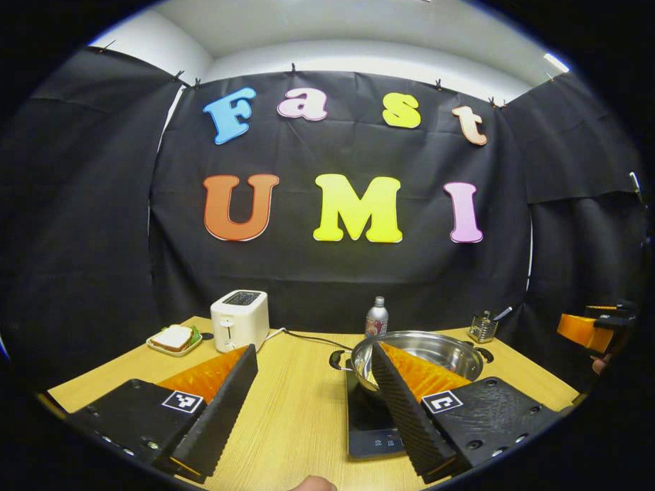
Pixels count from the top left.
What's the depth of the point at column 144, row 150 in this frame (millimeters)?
677

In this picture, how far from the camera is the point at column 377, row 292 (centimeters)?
82.6

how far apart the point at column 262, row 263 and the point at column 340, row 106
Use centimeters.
85.4

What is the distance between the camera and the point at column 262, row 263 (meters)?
0.821

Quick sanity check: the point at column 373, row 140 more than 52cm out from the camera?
yes

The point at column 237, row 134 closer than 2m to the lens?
yes

